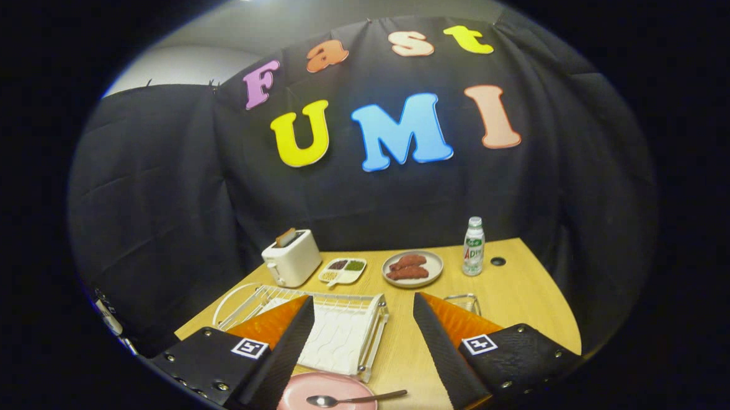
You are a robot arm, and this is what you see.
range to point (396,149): 72.8 centimeters
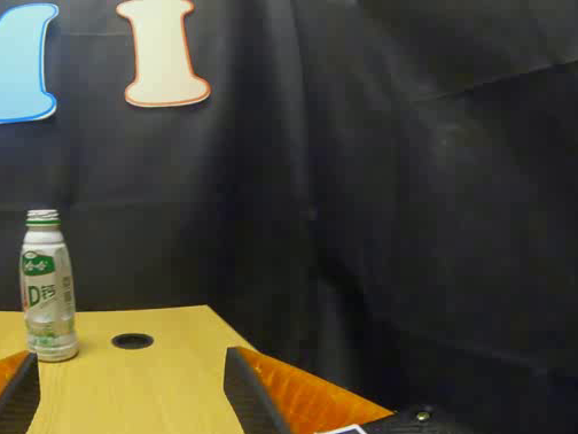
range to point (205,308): 51.5 centimeters
